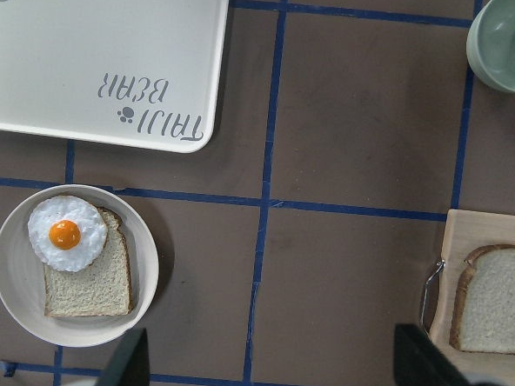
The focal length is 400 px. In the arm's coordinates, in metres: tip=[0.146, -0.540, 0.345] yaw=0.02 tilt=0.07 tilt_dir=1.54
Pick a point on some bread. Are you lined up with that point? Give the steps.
Bread: pixel (483, 323)
Going straight down, the gripper lands at: (248, 230)
Error right in the picture: about 0.284 m
Error up in the picture: about -0.117 m
Picture right, in the arm's axes = (cos(yaw), sin(yaw)) = (cos(0.02), sin(0.02)) = (1.000, 0.020)
Picture up, in the arm's axes = (-sin(yaw), cos(yaw)) = (-0.020, 1.000)
Move = error right * picture right + error up * picture up = 0.284 * (1.000, 0.020) + (-0.117) * (-0.020, 1.000) = (0.286, -0.111) m
Goal = tip + move = (0.146, -0.540) + (0.286, -0.111) = (0.432, -0.651) m
Distance to move = sqrt(0.286^2 + (-0.111)^2) = 0.307 m
Lined up (within 0.02 m)? 0.307 >= 0.02, so no
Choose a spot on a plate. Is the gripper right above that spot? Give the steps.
Plate: pixel (16, 267)
Going straight down, the gripper lands at: (248, 230)
Error right in the picture: about -0.288 m
Error up in the picture: about -0.039 m
Picture right, in the arm's axes = (cos(yaw), sin(yaw)) = (cos(0.02), sin(0.02)) = (1.000, 0.020)
Picture up, in the arm's axes = (-sin(yaw), cos(yaw)) = (-0.020, 1.000)
Move = error right * picture right + error up * picture up = -0.288 * (1.000, 0.020) + (-0.039) * (-0.020, 1.000) = (-0.287, -0.045) m
Goal = tip + move = (0.146, -0.540) + (-0.287, -0.045) = (-0.141, -0.585) m
Distance to move = sqrt((-0.287)^2 + (-0.045)^2) = 0.291 m
Lined up (within 0.02 m)? 0.291 >= 0.02, so no
